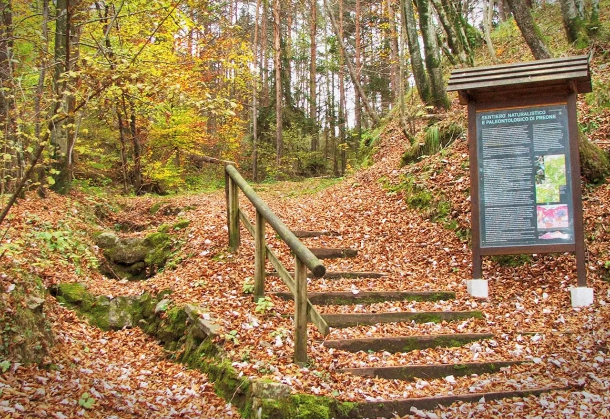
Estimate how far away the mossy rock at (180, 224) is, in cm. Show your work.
Opposite edges: (173, 227), (189, 220)
Real size ≈ 31.6 cm
Size in the image = √((189 - 173)² + (227 - 220)²) = 17 px
Focal length ≈ 480 px
Distance from the camera = focal length · real size / size in the image = 480 · 31.6 / 17 = 892.2 cm
